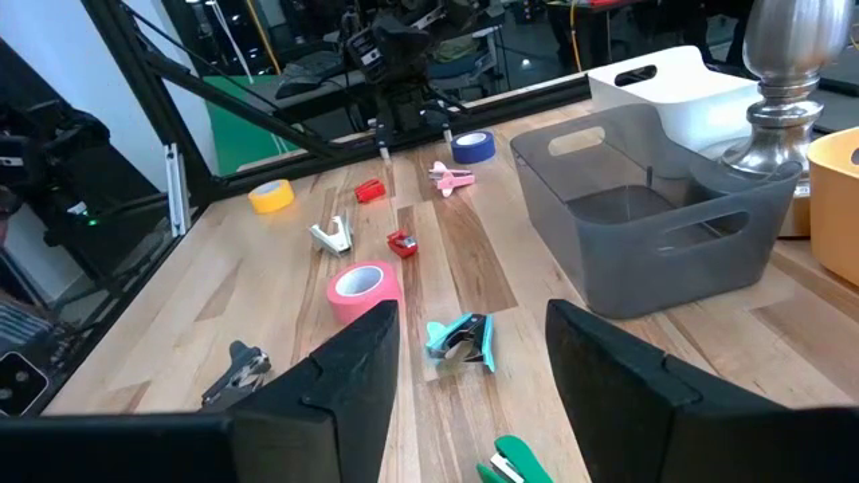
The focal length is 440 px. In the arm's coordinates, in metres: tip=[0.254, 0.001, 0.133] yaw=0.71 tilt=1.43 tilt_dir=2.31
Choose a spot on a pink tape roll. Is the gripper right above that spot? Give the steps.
Pink tape roll: pixel (365, 286)
Where the gripper would land: below the image
Error right in the image ~ -0.110 m
Error up in the image ~ 0.231 m
Image right, in the arm's axes = (cos(yaw), sin(yaw)) = (cos(0.71), sin(0.71)) = (0.758, 0.652)
Image up, in the arm's axes = (-sin(yaw), cos(yaw)) = (-0.652, 0.758)
Move = error right * image right + error up * image up = -0.110 * (0.758, 0.652) + 0.231 * (-0.652, 0.758) = (-0.234, 0.103) m
Goal = tip + move = (0.254, 0.001) + (-0.234, 0.103) = (0.020, 0.104) m
Length of the move = sqrt((-0.234)**2 + 0.103**2) = 0.256 m
Lined up (within 0.02 m)? 0.256 >= 0.02, so no
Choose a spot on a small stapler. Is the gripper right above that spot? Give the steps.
Small stapler: pixel (470, 329)
Where the gripper would land: below the image
Error right in the image ~ -0.021 m
Error up in the image ~ 0.152 m
Image right, in the arm's axes = (cos(yaw), sin(yaw)) = (cos(0.71), sin(0.71)) = (0.758, 0.652)
Image up, in the arm's axes = (-sin(yaw), cos(yaw)) = (-0.652, 0.758)
Move = error right * image right + error up * image up = -0.021 * (0.758, 0.652) + 0.152 * (-0.652, 0.758) = (-0.115, 0.102) m
Goal = tip + move = (0.254, 0.001) + (-0.115, 0.102) = (0.139, 0.103) m
Length of the move = sqrt((-0.115)**2 + 0.102**2) = 0.154 m
Lined up (within 0.02 m)? 0.154 >= 0.02, so no
